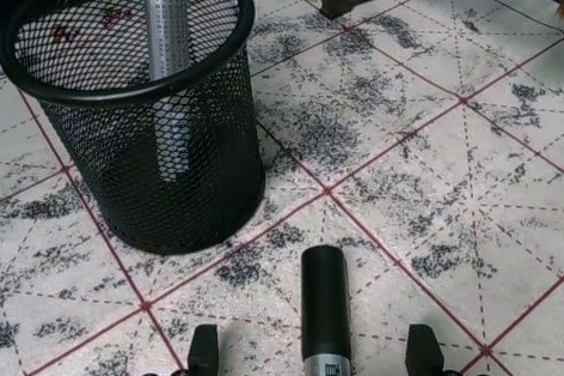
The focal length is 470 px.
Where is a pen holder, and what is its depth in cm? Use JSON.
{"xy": [140, 173], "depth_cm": 17.3}
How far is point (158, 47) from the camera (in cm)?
18.6
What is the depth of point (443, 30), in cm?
31.4
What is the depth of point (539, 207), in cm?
22.5
